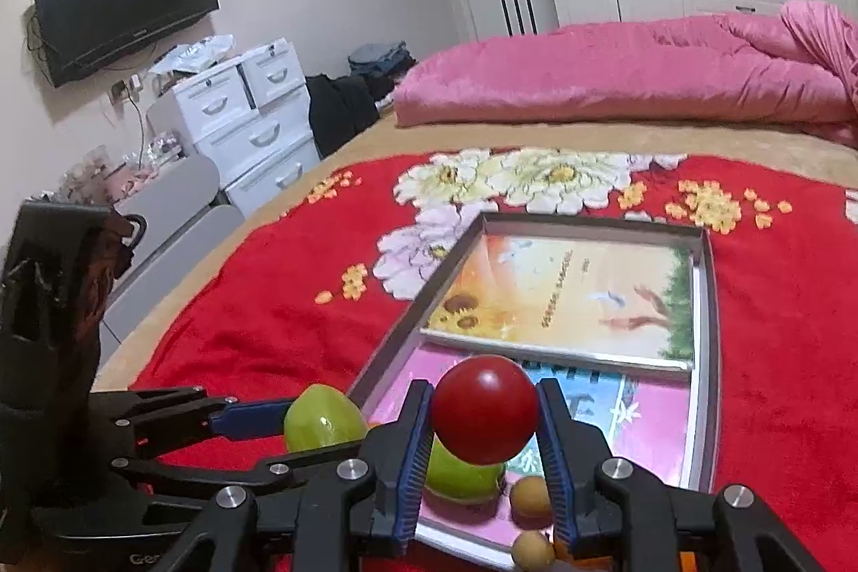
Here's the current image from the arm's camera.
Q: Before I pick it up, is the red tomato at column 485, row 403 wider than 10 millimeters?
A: yes
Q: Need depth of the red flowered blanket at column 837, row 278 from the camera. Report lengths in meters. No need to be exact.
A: Approximately 0.26 meters.
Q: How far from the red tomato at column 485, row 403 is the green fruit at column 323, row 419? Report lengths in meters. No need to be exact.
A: Roughly 0.10 meters in a straight line.
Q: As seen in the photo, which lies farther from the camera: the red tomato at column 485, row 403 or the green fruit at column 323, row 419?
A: The green fruit, by depth.
